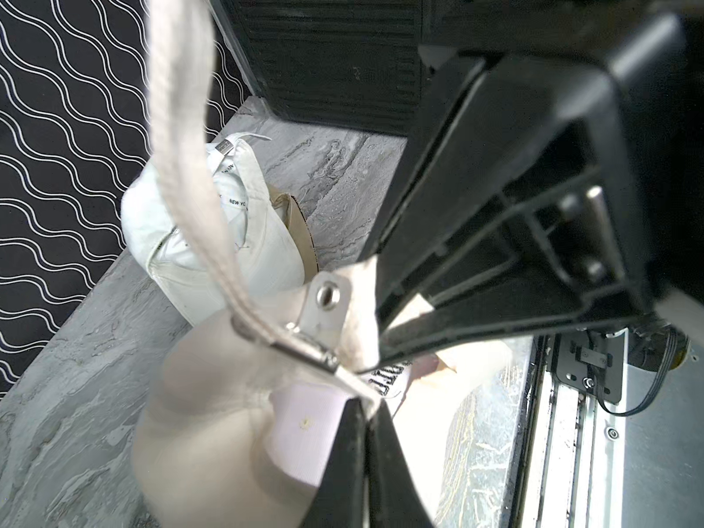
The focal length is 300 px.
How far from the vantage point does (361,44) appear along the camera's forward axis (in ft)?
1.444

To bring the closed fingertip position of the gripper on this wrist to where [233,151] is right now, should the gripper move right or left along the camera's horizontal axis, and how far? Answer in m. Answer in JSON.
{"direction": "left", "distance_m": 0.173}

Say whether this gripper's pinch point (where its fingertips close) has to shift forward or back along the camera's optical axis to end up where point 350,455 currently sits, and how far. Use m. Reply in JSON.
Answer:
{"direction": "back", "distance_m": 0.025}

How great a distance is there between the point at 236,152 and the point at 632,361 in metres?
0.580

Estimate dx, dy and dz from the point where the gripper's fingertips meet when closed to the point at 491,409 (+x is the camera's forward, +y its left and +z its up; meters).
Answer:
(0.264, -0.167, -0.121)

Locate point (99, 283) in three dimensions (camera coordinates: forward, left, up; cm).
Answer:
(55.4, 44.6, -3.1)

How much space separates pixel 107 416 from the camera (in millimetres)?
449

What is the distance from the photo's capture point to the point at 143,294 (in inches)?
20.73

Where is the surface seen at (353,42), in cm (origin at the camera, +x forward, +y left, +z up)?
(44.1, -0.4, 32.0)

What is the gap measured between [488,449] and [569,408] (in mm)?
108

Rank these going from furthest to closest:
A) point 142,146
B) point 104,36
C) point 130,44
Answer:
point 142,146 → point 130,44 → point 104,36

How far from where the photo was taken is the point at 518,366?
37.3 centimetres

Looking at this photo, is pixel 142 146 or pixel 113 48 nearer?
pixel 113 48

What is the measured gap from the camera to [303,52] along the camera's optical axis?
1.607ft

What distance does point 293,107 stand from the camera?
23.90 inches

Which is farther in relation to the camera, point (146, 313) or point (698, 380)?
point (146, 313)

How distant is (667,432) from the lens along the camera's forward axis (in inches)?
12.44

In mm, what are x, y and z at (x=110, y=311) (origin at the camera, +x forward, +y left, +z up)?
(524, 402, -74)

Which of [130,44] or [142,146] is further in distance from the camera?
[142,146]

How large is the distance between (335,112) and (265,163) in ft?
0.567

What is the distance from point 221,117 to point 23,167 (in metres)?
0.361

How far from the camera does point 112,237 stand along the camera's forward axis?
0.580 metres

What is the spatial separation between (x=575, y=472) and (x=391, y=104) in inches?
21.52

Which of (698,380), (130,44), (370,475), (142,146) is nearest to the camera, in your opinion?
(370,475)

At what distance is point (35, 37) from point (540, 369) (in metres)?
0.797

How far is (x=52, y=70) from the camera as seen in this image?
44.3 centimetres

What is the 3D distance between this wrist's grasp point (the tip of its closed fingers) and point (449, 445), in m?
0.320
